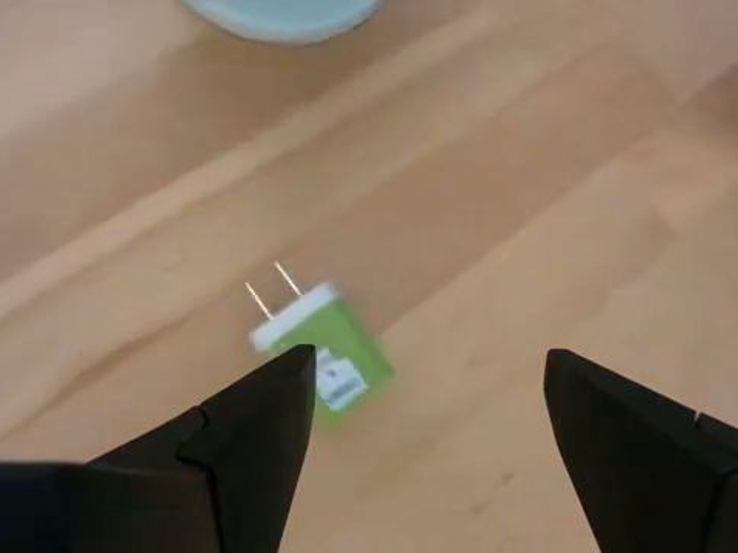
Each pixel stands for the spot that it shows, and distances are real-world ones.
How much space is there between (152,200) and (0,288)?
5.9cm

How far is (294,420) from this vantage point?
88 millimetres

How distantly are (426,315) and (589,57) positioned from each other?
0.488 feet

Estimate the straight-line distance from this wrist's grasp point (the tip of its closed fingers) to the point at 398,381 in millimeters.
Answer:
82

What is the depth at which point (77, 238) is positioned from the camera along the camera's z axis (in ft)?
0.595

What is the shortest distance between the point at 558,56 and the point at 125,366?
0.743ft

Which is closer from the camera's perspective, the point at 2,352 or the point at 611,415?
the point at 611,415

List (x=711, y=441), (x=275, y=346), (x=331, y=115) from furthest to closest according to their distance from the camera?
(x=331, y=115), (x=275, y=346), (x=711, y=441)

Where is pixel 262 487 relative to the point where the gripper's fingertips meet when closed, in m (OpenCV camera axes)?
(-0.029, 0.012, -0.035)

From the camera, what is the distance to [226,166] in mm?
195

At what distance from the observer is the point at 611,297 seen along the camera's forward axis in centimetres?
21.0

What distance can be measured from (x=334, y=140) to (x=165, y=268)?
0.082 m

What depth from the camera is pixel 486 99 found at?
219mm

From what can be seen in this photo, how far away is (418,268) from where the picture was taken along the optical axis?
0.199 meters

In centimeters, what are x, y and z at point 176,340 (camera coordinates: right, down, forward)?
(-6.9, 2.3, 18.0)

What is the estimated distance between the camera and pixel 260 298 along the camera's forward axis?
7.37 inches

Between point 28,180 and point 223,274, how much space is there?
0.254ft

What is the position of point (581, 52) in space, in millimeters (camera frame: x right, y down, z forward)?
(100, -106, 232)

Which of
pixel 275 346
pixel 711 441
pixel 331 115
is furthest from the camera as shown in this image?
pixel 331 115

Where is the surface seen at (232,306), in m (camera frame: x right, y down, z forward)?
(-0.050, 0.011, 0.185)

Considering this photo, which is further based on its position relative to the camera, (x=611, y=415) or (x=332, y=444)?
(x=332, y=444)

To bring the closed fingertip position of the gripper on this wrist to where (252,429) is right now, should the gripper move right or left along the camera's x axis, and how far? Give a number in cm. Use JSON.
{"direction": "left", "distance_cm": 2.9}

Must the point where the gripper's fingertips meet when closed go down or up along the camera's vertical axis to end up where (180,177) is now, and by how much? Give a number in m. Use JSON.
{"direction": "up", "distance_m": 0.058}

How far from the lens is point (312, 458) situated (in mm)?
179

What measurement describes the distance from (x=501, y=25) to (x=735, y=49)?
0.127 meters

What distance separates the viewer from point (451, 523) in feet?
0.596

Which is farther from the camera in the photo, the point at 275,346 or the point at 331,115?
the point at 331,115
